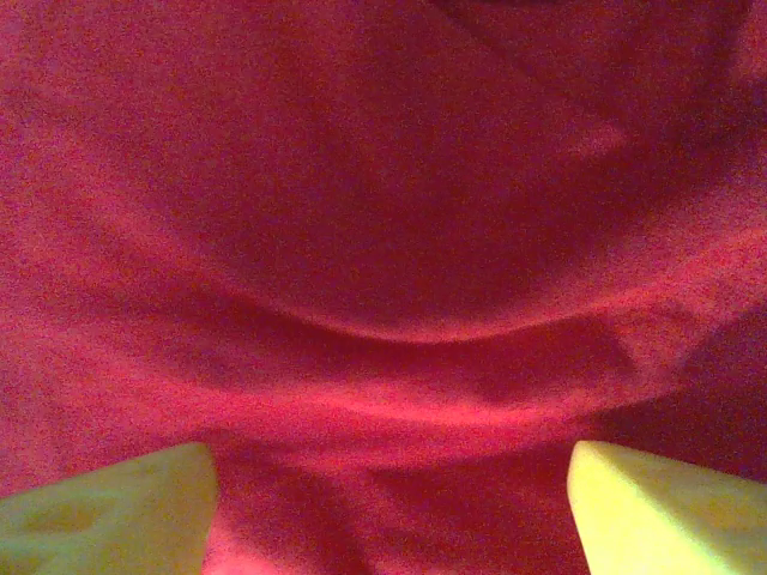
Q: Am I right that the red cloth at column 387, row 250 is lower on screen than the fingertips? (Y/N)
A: N
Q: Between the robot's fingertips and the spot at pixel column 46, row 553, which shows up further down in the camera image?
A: the spot at pixel column 46, row 553
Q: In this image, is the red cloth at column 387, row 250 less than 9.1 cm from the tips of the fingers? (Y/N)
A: Y
